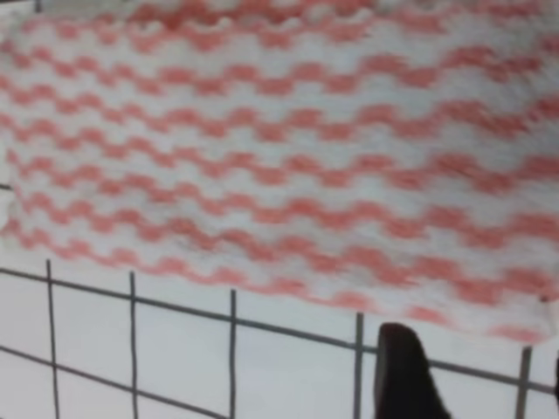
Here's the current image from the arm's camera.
Does this frame include the towel? (yes/no)
=> Yes.
Say whether the spot at pixel x=272, y=199 sits closer to the lens than the spot at pixel x=175, y=345 does. (yes/no)
=> Yes.
Compute the depth of the spot at pixel x=85, y=318 in camera coordinates. Measure in cm. Use a full sentence.
=> The distance between the camera and the spot at pixel x=85, y=318 comes out to 23.6 cm.
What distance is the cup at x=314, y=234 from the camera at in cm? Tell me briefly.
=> I can't spot any cup.
